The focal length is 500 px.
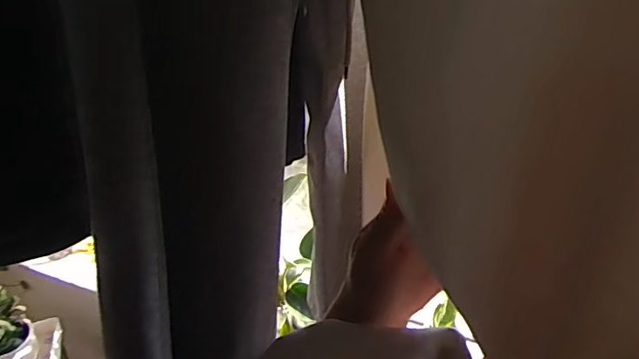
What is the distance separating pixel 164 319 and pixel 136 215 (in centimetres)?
7.6

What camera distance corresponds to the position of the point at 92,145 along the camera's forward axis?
9.81 inches

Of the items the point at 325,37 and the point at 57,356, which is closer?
the point at 325,37

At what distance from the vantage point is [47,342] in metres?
1.188

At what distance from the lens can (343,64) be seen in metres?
0.512

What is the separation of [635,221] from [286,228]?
904mm

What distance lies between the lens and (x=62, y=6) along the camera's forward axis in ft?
0.863

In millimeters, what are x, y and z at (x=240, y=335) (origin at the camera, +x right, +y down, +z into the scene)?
(-62, 124, 396)

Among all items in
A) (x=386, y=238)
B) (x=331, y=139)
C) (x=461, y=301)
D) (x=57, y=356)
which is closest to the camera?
(x=461, y=301)

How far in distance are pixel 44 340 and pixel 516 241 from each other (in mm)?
1259

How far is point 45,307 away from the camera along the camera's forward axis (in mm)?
1159

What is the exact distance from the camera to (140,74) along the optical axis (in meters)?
0.253

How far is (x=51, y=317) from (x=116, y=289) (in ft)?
3.519

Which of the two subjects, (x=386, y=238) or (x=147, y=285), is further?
(x=386, y=238)

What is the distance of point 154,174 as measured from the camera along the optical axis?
0.890 ft

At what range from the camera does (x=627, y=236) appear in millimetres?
188

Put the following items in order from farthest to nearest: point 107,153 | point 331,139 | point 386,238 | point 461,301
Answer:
point 331,139 > point 386,238 > point 107,153 > point 461,301

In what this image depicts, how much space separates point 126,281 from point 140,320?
2.5 cm

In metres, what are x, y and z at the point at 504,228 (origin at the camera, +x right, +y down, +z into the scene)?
(0.075, 0.020, 0.203)

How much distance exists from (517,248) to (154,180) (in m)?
0.184

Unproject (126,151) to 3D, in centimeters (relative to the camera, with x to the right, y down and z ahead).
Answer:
(-9.6, -1.4, 25.5)

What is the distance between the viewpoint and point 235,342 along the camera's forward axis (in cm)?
39.3

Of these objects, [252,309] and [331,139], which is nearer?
[252,309]
